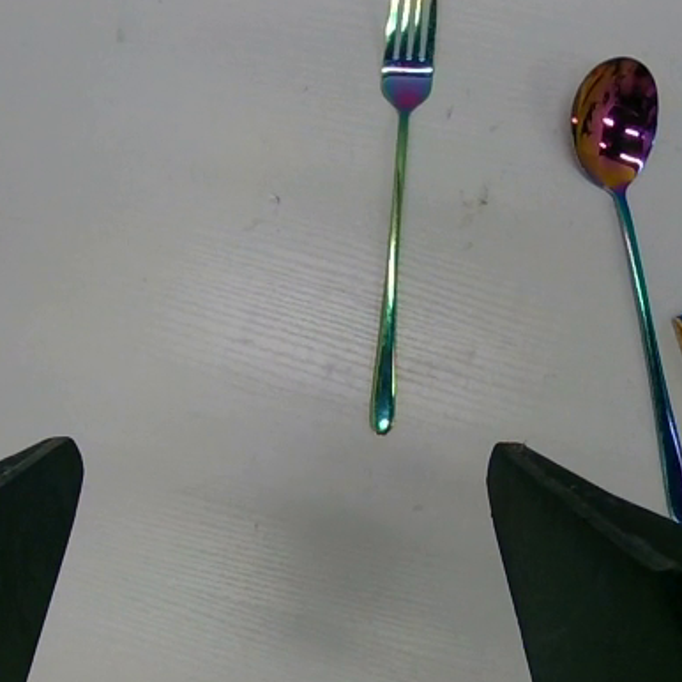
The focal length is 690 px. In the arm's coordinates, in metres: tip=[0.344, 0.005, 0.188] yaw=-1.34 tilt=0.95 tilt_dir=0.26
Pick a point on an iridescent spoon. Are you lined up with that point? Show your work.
Iridescent spoon: pixel (629, 242)
Going straight down, the gripper lands at: (310, 439)
Error right in the picture ≈ 0.144 m
Error up in the picture ≈ 0.090 m
Picture right, in the arm's axes = (cos(yaw), sin(yaw)) = (cos(-1.34), sin(-1.34)) = (0.229, -0.973)
Picture up, in the arm's axes = (-sin(yaw), cos(yaw)) = (0.973, 0.229)
Move = error right * picture right + error up * picture up = 0.144 * (0.229, -0.973) + 0.090 * (0.973, 0.229) = (0.121, -0.120) m
Goal = tip + move = (0.344, 0.005) + (0.121, -0.120) = (0.465, -0.115) m
Distance to move = sqrt(0.121^2 + (-0.120)^2) = 0.170 m
Lined up (within 0.02 m)? 0.170 >= 0.02, so no
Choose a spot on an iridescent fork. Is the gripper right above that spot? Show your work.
Iridescent fork: pixel (396, 207)
Going straight down, the gripper lands at: (310, 439)
Error right in the picture ≈ 0.039 m
Error up in the picture ≈ 0.107 m
Picture right, in the arm's axes = (cos(yaw), sin(yaw)) = (cos(-1.34), sin(-1.34)) = (0.229, -0.973)
Picture up, in the arm's axes = (-sin(yaw), cos(yaw)) = (0.973, 0.229)
Move = error right * picture right + error up * picture up = 0.039 * (0.229, -0.973) + 0.107 * (0.973, 0.229) = (0.113, -0.013) m
Goal = tip + move = (0.344, 0.005) + (0.113, -0.013) = (0.457, -0.008) m
Distance to move = sqrt(0.113^2 + (-0.013)^2) = 0.114 m
Lined up (within 0.02 m)? 0.114 >= 0.02, so no
